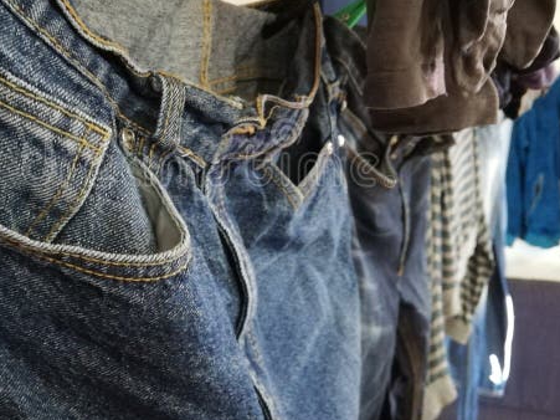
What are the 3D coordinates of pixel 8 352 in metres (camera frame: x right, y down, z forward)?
(-0.16, 0.08, 0.39)

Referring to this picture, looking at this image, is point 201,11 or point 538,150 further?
point 538,150

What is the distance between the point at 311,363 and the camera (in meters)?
0.69

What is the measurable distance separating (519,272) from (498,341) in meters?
1.42

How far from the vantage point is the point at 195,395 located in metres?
0.43

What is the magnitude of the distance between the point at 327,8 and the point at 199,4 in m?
0.49

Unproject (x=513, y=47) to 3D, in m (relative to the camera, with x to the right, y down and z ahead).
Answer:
(0.24, -0.17, 0.69)

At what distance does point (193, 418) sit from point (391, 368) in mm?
654

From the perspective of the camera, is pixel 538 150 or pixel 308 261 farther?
pixel 538 150

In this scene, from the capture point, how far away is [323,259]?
0.74 m

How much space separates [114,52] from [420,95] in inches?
9.9

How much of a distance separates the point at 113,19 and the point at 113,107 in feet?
0.70

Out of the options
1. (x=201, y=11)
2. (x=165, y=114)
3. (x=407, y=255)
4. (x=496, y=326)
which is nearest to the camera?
(x=165, y=114)

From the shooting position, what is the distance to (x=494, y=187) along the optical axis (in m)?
1.53

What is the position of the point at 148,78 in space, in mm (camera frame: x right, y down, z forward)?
(-94, -93, 457)

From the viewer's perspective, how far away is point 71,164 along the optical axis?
38cm

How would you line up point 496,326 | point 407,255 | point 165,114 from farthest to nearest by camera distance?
point 496,326 > point 407,255 > point 165,114

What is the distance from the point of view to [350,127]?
32.4 inches

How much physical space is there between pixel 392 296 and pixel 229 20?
44 cm

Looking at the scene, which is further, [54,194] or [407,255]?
[407,255]

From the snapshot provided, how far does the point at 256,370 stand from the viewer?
0.54 meters

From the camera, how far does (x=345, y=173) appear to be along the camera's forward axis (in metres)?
0.84

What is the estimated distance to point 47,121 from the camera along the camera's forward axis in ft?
1.21
